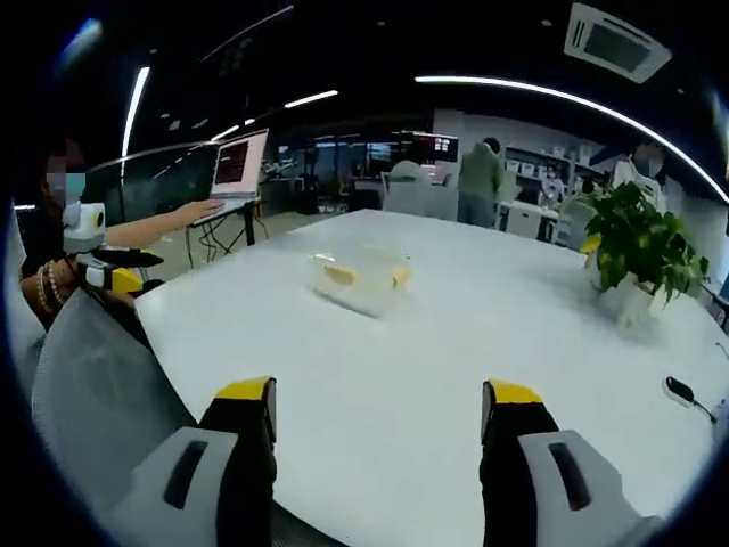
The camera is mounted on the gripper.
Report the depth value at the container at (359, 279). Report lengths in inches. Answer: 15.9 inches.
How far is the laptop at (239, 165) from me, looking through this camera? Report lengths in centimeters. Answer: 73.0 centimeters.
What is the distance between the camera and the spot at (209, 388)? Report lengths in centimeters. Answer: 23.3 centimeters.
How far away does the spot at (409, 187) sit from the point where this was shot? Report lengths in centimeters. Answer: 153.6 centimeters.
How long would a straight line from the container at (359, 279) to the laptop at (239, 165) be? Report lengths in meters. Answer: 0.713 meters.
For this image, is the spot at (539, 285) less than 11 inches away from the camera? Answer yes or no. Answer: No.
